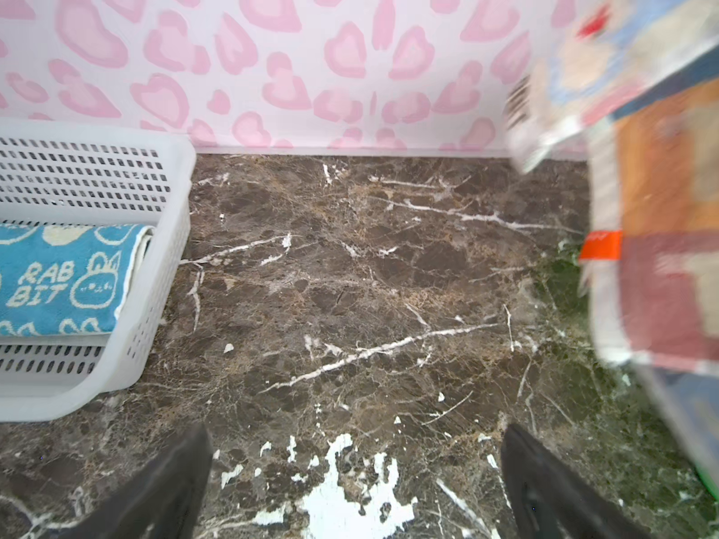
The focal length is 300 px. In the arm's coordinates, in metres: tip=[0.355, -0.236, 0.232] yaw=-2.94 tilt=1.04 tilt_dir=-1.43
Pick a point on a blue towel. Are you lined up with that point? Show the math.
Blue towel: at (20, 281)
Spot straight below the gripper: (326, 466)
Error right in the picture ~ -0.331 m
Error up in the picture ~ 0.160 m
Picture right, in the arm's axes = (cos(yaw), sin(yaw)) = (cos(-2.94), sin(-2.94)) = (-0.980, -0.200)
Picture up, in the arm's axes = (-sin(yaw), cos(yaw)) = (0.200, -0.980)
Move = error right * picture right + error up * picture up = -0.331 * (-0.980, -0.200) + 0.160 * (0.200, -0.980) = (0.356, -0.091) m
Target = tip + move = (0.355, -0.236) + (0.356, -0.091) = (0.711, -0.327) m
Distance to move = sqrt(0.356**2 + (-0.091)**2) = 0.367 m
Lined up (within 0.02 m)? 0.367 >= 0.02, so no
